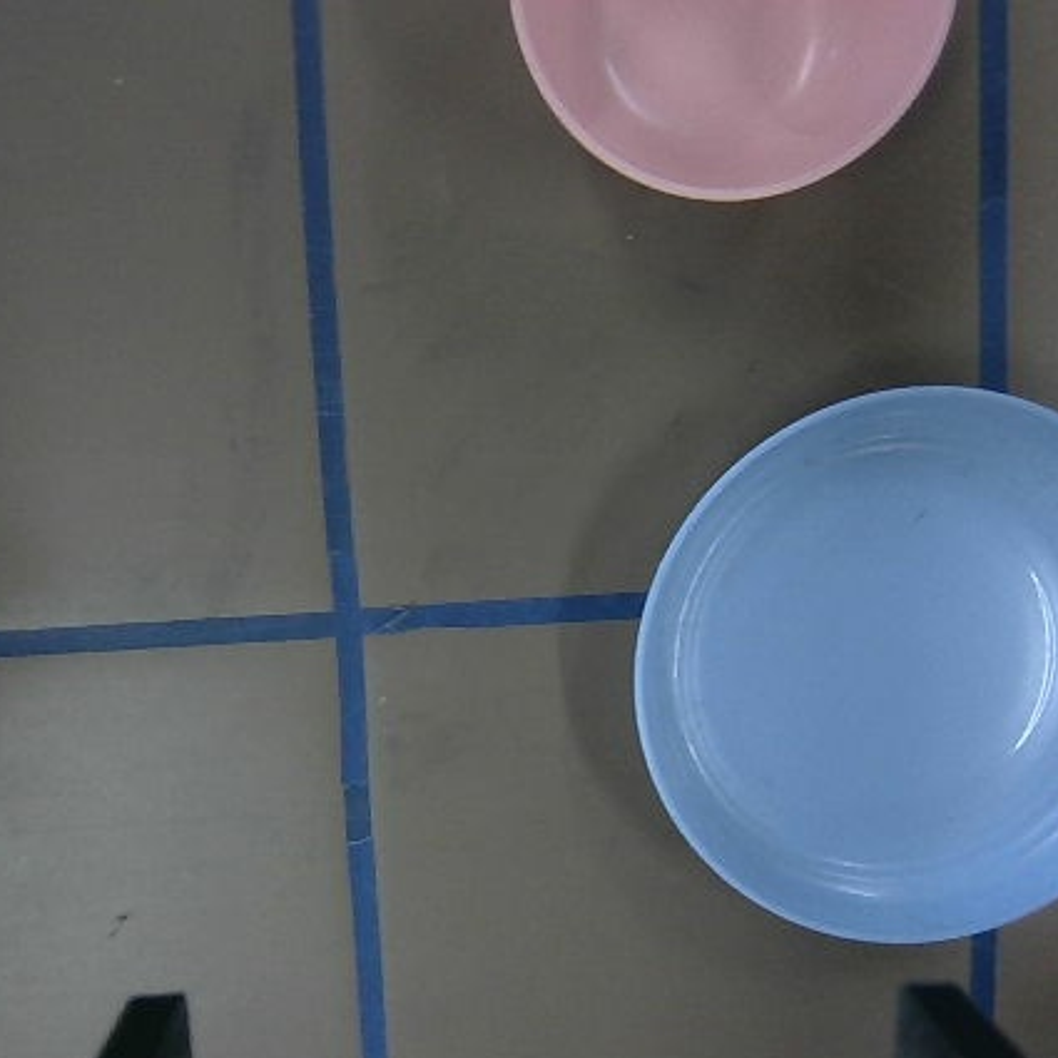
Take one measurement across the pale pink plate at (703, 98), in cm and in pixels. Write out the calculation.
Actual size: about 11.2 cm
Opposite edges: (546, 99), (912, 99)
Size in pixels = 912 - 546 = 366 px
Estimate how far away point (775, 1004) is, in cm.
45.1
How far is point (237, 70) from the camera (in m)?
0.404
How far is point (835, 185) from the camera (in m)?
0.408
